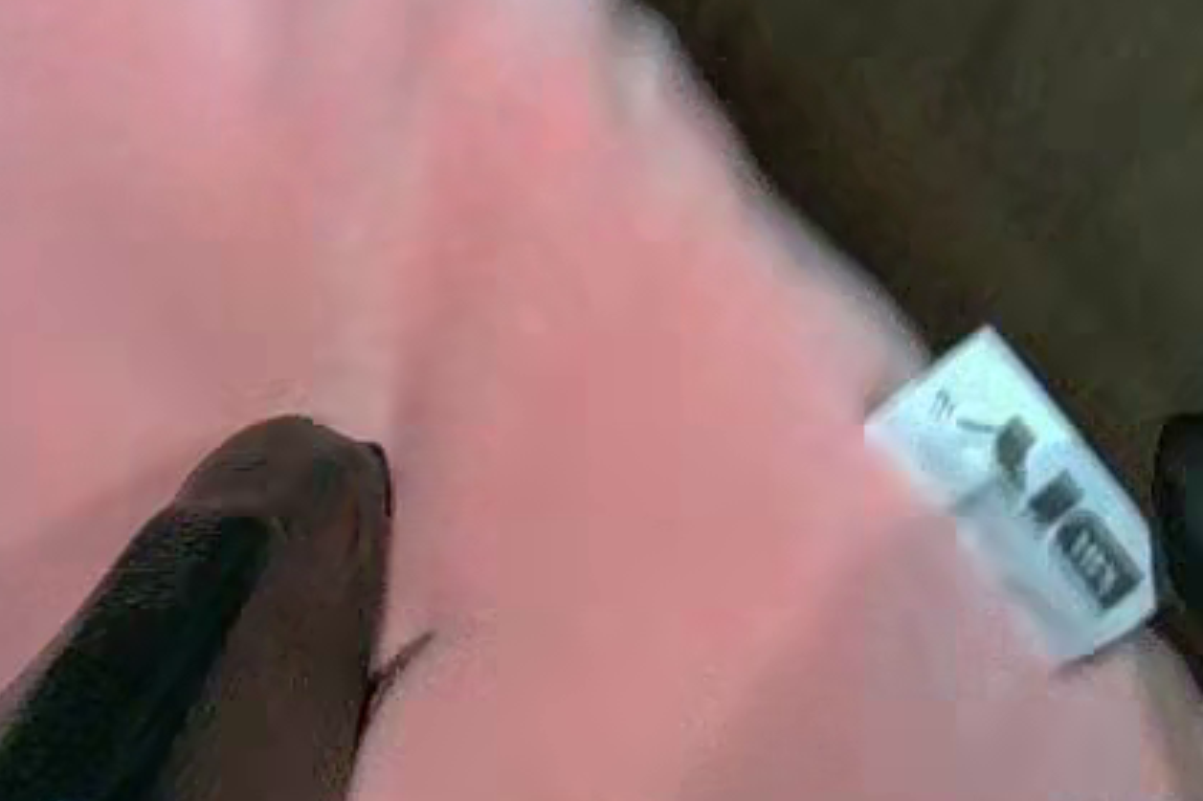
| the white label span | 3.0 centimeters |
